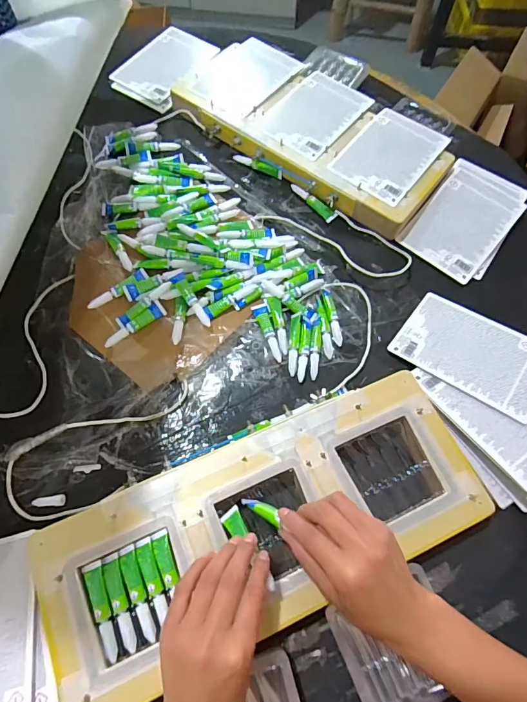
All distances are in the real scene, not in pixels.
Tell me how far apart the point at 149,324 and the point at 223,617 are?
0.331 metres

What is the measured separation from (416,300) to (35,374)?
486 millimetres

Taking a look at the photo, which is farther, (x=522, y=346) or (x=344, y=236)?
(x=344, y=236)

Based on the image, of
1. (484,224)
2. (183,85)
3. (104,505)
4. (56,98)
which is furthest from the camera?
(183,85)

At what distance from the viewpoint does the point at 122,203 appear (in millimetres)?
598

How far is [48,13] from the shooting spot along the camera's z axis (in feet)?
1.649

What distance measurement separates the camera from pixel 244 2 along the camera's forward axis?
208.6cm

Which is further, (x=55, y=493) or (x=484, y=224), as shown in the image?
(x=484, y=224)

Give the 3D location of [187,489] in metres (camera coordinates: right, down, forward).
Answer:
(-0.075, 0.137, 0.412)

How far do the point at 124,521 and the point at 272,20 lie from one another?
250.6 cm

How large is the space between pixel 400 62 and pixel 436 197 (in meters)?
1.906

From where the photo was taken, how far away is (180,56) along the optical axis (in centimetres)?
72.8

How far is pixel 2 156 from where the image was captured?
404 mm

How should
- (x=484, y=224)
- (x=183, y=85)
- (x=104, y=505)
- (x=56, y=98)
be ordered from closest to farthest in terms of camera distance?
(x=104, y=505) → (x=56, y=98) → (x=484, y=224) → (x=183, y=85)

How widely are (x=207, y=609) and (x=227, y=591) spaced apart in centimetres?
1.9

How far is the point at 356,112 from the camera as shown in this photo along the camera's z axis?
64.1 cm

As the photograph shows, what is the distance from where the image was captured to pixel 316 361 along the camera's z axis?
1.671ft

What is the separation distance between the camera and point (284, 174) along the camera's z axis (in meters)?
0.628

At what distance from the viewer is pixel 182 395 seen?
0.491 meters

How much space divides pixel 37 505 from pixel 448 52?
243.7 cm

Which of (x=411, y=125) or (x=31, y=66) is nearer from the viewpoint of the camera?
(x=31, y=66)

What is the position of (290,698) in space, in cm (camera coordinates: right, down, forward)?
(2.3, 29.5, 35.4)

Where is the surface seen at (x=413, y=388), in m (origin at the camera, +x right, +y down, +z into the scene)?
(0.168, 0.042, 0.466)
